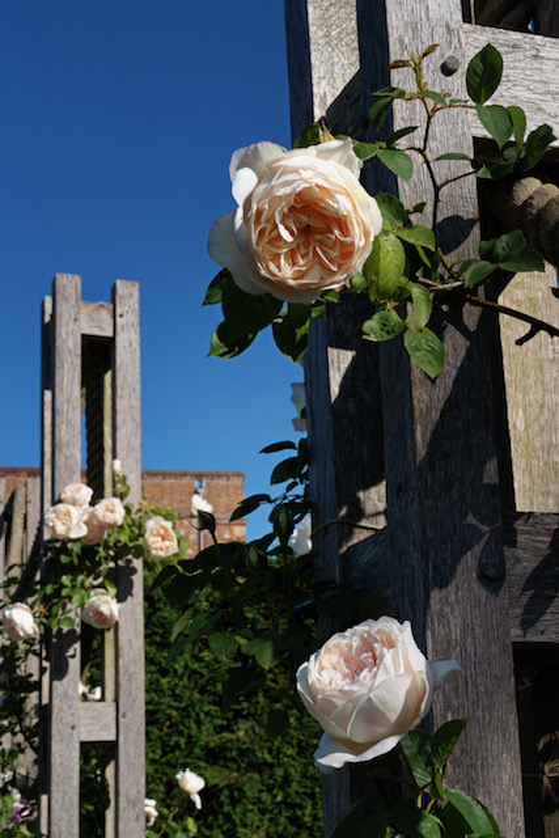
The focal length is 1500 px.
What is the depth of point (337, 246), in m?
2.783
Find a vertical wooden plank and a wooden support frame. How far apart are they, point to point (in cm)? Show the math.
Vertical wooden plank: pixel (60, 478), depth ≈ 506.9 cm
Wooden support frame: pixel (126, 639), depth ≈ 495.1 cm
Offset in the image plane ≈ 57.6 cm
Depth offset = 506.9 − 495.1 = 11.8 cm
Straight-line distance = √(offset in the image plane² + depth offset²) = √(57.6² + 11.8²) = 58.8 cm
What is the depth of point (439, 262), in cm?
302.9
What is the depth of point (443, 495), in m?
2.971
